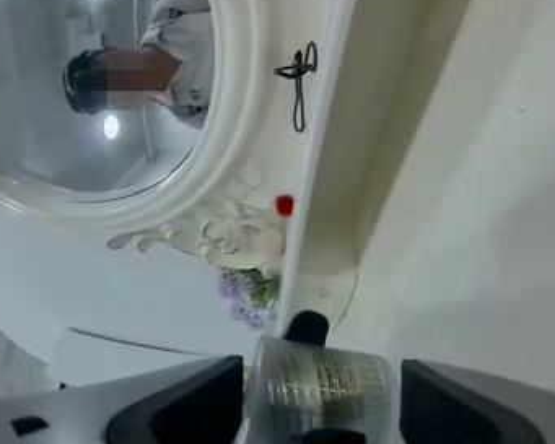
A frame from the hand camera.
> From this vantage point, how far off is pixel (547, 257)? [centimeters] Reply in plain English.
The range from the camera to pixel (547, 257) is 6.9 centimeters.
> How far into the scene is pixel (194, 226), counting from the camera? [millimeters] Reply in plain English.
Along the camera's viewing axis, pixel (194, 226) is 381 millimeters out.
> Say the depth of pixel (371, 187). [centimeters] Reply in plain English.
Measured from the camera, pixel (371, 187) is 27.0 centimeters away.
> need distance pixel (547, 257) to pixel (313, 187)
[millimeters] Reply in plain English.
The distance of pixel (547, 257) from pixel (313, 187) is about 155 millimeters.
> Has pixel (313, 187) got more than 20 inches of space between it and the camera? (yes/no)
no
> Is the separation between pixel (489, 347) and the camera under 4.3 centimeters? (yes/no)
no
